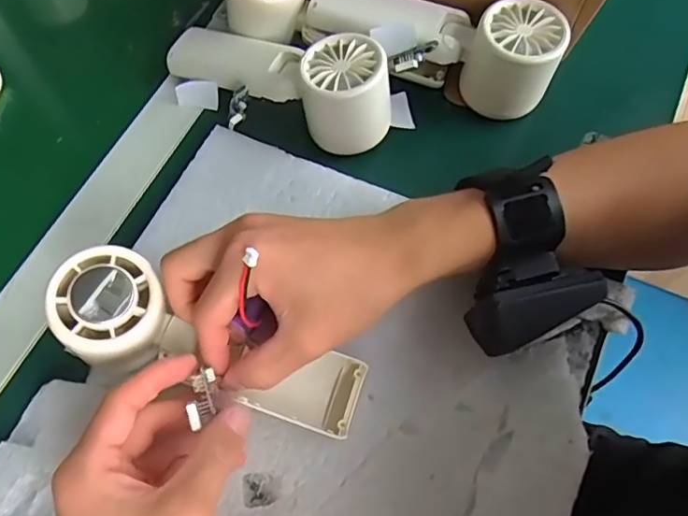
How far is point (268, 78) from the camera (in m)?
0.342
